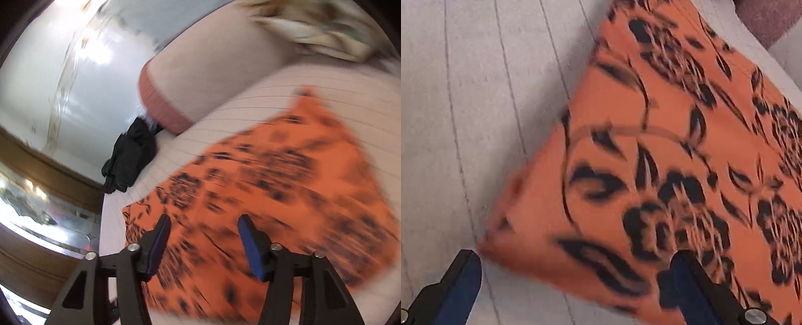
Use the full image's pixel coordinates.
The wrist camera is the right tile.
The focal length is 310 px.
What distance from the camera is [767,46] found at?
420 mm

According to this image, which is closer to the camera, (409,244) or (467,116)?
(409,244)

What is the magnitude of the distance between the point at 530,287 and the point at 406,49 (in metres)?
0.148

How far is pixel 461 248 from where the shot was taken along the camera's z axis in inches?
5.03

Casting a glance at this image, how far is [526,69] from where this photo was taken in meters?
0.180

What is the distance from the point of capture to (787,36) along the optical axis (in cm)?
39.7

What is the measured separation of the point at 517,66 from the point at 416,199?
0.322ft

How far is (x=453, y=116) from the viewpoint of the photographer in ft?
0.485

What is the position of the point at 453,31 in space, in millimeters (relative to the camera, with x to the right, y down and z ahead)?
(-89, -82, 165)

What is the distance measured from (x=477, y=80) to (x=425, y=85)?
3.0 cm

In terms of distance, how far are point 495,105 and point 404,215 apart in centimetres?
7.7

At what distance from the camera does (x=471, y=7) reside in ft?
0.582

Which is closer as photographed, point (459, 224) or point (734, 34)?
point (459, 224)

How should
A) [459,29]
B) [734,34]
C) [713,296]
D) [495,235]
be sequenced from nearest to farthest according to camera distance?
[713,296] < [495,235] < [459,29] < [734,34]

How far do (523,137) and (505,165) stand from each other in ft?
0.065

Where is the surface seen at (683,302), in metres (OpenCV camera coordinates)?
(0.028, 0.046, 0.093)

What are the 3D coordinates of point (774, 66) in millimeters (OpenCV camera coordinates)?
(258, -142, 397)

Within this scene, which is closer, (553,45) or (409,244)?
(409,244)

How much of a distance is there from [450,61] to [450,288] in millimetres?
131

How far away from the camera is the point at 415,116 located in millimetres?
138

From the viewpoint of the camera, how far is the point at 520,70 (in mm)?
178

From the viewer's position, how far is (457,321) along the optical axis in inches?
3.04

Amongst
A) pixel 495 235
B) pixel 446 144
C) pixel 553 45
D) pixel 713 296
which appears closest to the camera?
pixel 713 296
